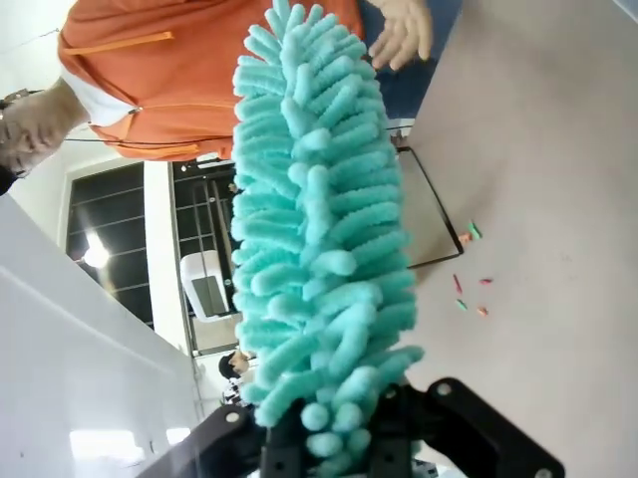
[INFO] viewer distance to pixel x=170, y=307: 5.41 m
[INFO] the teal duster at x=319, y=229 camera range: 0.11 m
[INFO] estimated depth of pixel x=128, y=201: 5.90 m
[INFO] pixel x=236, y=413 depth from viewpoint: 0.09 m
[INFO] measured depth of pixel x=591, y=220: 0.27 m
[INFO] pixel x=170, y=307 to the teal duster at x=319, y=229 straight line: 5.91 m
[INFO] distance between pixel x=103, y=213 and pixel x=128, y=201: 0.53 m
